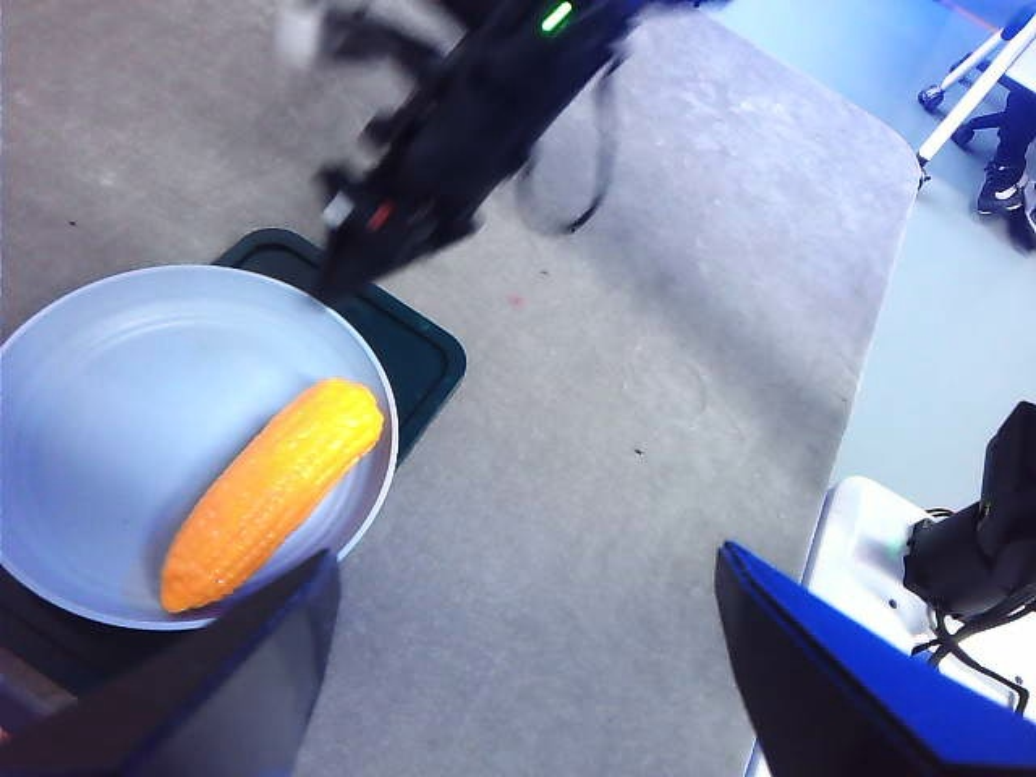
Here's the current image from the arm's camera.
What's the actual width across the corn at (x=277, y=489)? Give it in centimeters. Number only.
4.6
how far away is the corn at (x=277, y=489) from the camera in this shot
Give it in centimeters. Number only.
36.1
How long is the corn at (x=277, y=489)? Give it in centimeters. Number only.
14.2
